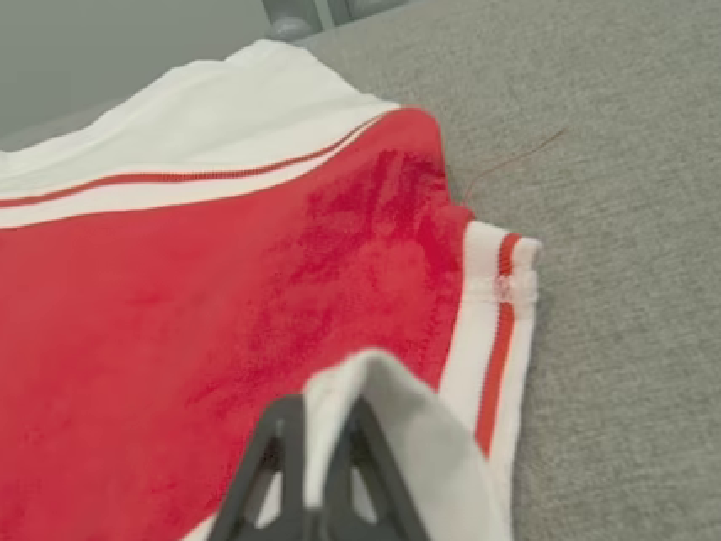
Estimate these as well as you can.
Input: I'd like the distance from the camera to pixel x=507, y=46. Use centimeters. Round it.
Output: approx. 27 cm
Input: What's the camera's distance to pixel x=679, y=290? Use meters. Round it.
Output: approx. 0.18 m
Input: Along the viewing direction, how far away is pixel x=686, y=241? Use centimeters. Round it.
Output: approx. 19 cm
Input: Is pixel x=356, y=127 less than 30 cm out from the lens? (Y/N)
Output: Y
